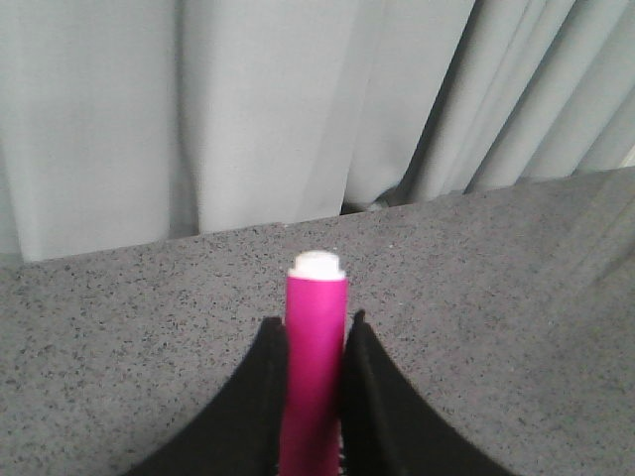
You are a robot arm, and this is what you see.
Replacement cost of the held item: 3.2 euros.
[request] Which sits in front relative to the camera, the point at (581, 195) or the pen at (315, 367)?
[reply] the pen at (315, 367)
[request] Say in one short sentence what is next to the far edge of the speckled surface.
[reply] Pale grey, panel-like material is next to the far edge of the speckled surface.
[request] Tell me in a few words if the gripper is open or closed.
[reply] Closed, or nearly so
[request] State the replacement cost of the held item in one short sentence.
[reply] The replacement cost of the held item is 3.2 euros.
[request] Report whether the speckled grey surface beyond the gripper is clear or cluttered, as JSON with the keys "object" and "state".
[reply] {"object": "speckled grey surface", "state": "clear"}
